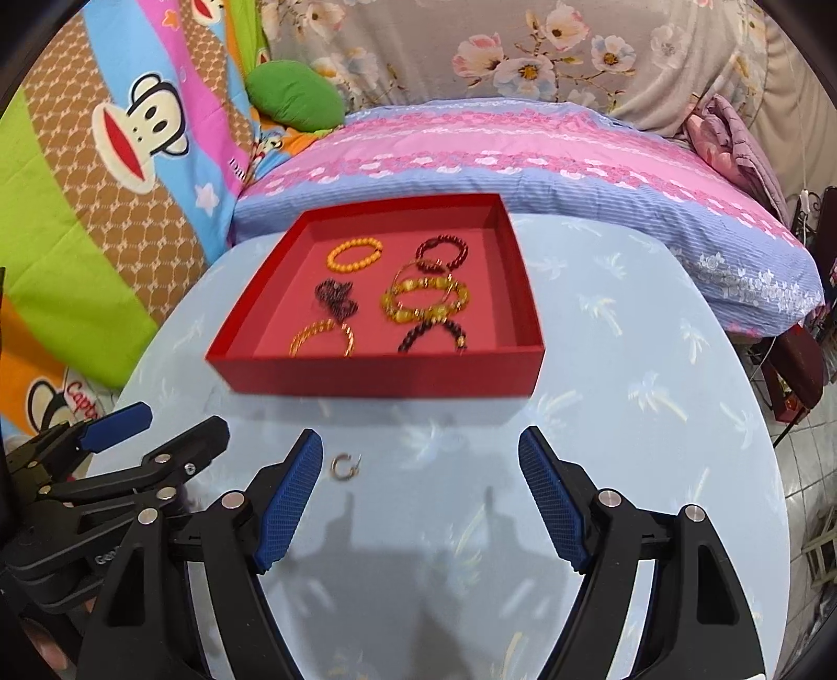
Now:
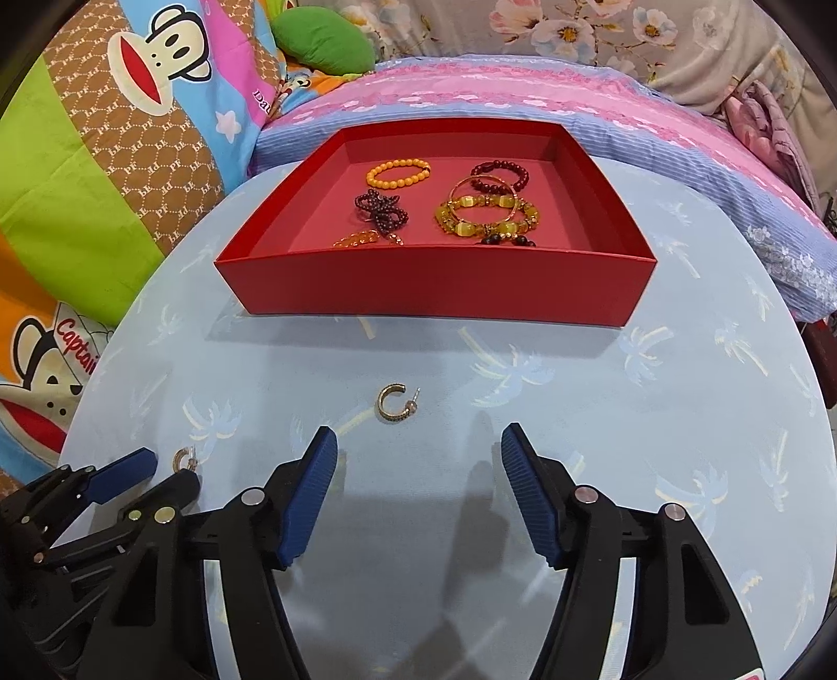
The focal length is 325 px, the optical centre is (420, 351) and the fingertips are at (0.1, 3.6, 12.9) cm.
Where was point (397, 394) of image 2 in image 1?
[345, 461]
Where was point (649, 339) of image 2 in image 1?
[556, 404]
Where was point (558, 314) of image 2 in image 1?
[469, 393]
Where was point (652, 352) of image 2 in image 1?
[557, 415]
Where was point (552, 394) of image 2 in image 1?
[461, 459]
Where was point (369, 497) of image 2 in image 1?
[329, 543]
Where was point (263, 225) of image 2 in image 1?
[238, 323]
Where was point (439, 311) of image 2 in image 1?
[378, 394]
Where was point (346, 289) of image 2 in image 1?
[304, 381]
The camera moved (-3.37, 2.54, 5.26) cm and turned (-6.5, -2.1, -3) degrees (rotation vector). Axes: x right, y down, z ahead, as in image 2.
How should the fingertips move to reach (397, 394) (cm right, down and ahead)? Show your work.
In image 1: (345, 461)
Lens distortion: too large to triangulate
Depth by eye ≈ 15.6 cm
Right of the camera = (x − centre x) × depth / focal length = (397 − 420) × 15.6 / 325 = -1.1 cm
Down from the camera = (y − centre y) × depth / focal length = (394 − 351) × 15.6 / 325 = 2.1 cm
Offset = (right, down, depth) − fingertips = (-1.1, 2.1, 15.6) − (0.1, 3.6, 12.9) = (-1.2, -1.5, 2.7) cm
Between the fingers? no
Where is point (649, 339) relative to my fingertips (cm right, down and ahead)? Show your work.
In image 1: (556, 404)
Lens distortion: too large to triangulate
Depth by eye ≈ 15.4 cm
Right of the camera ≈ 13.3 cm
Down from the camera ≈ -0.7 cm
Offset = (right, down, depth) − fingertips = (13.3, -0.7, 15.4) − (0.1, 3.6, 12.9) = (13.2, -4.3, 2.5) cm
Between the fingers? no
